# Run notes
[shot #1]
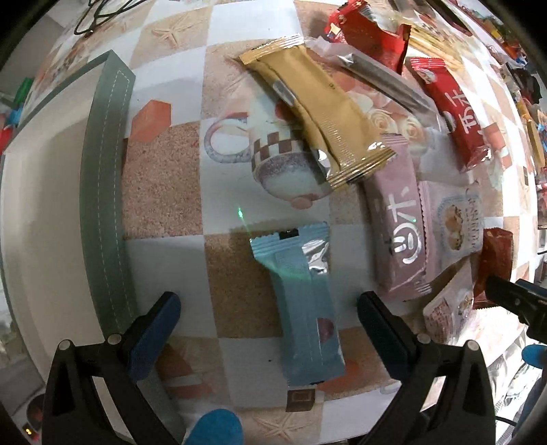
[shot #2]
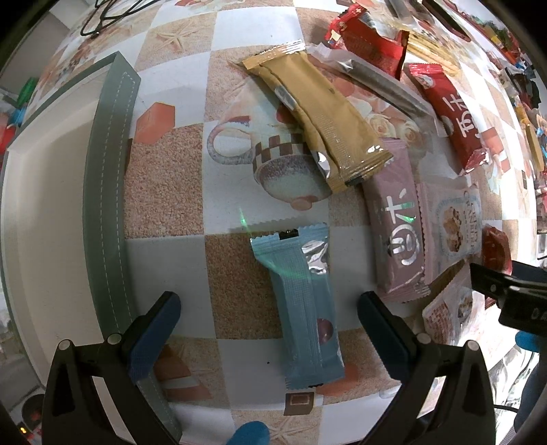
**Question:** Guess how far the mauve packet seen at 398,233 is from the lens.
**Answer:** Roughly 8.7 cm.

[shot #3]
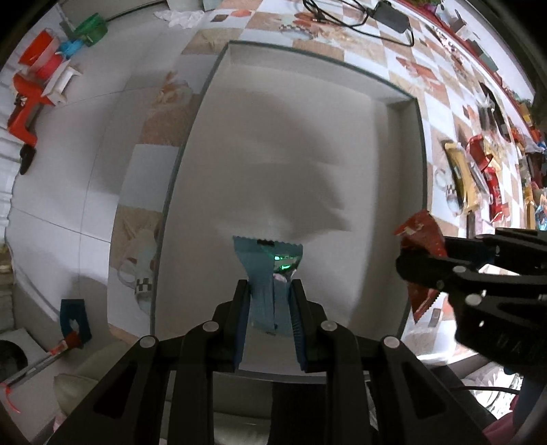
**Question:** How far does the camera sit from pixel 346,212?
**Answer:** Roughly 17.4 cm.

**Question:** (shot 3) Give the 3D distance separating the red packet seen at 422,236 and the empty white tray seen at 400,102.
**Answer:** Roughly 17.1 cm.

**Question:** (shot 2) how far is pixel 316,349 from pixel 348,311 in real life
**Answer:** Roughly 2.8 cm.

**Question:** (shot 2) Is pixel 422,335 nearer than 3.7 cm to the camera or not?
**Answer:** Nope.

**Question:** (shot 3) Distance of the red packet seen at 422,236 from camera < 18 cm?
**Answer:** Yep.

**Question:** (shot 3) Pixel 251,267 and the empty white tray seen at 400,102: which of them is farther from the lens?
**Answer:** The empty white tray seen at 400,102.

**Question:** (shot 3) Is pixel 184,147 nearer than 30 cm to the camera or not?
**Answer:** Yep.

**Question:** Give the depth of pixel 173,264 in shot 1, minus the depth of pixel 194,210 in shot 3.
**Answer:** -7.0 cm.

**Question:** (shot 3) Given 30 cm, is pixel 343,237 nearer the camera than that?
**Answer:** Yep.

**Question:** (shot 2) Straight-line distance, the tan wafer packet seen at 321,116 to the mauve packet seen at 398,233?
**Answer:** Roughly 6.5 cm.

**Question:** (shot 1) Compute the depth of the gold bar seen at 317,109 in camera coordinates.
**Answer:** Roughly 7.8 cm.

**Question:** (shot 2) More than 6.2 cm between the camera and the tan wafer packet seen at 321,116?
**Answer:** Yep.

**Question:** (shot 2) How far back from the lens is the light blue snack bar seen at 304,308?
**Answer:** Roughly 8.9 cm.

